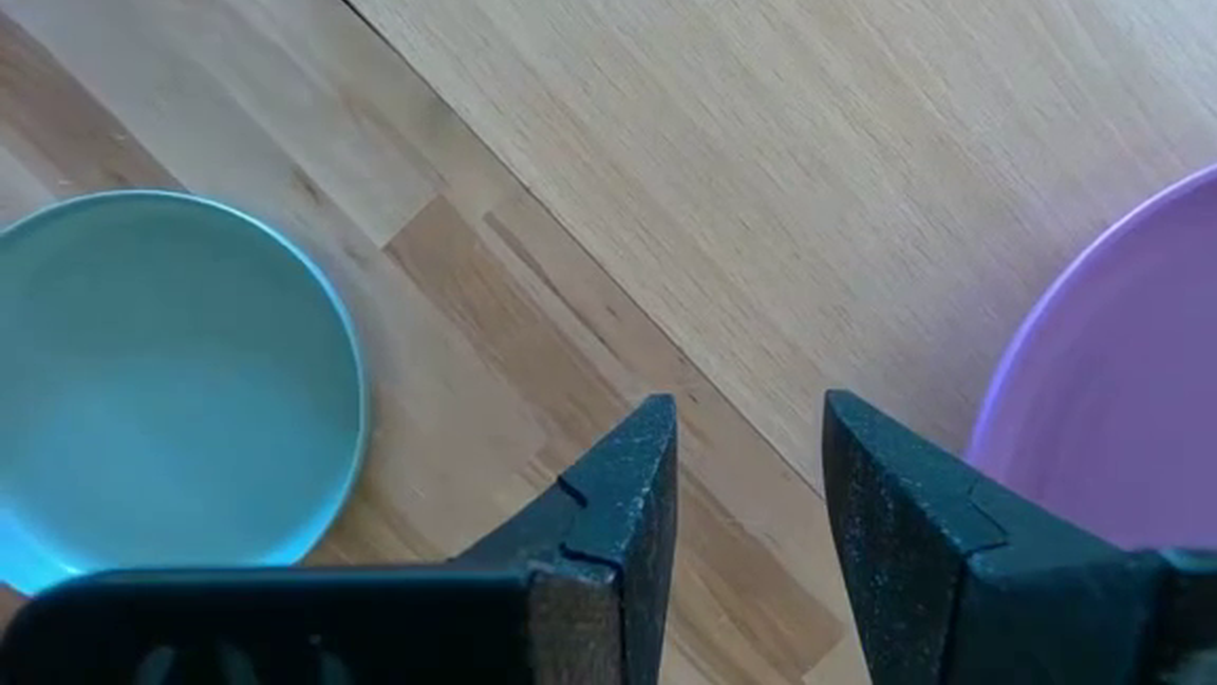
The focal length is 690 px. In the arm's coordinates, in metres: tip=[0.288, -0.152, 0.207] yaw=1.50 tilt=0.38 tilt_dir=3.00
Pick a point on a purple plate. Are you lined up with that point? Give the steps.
Purple plate: pixel (1194, 356)
Going straight down, the gripper lands at: (721, 382)
Gap right in the image ~ 0.130 m
Gap up in the image ~ 0.007 m
Image right, in the arm's axes = (cos(yaw), sin(yaw)) = (cos(1.50), sin(1.50)) = (0.071, 0.997)
Image up, in the arm's axes = (-sin(yaw), cos(yaw)) = (-0.997, 0.071)
Move = gap right * image right + gap up * image up = 0.130 * (0.071, 0.997) + 0.007 * (-0.997, 0.071) = (0.002, 0.130) m
Target = tip + move = (0.288, -0.152) + (0.002, 0.130) = (0.290, -0.022) m
Distance to move = sqrt(0.002**2 + 0.130**2) = 0.130 m
Lined up (within 0.02 m)? 0.130 >= 0.02, so no
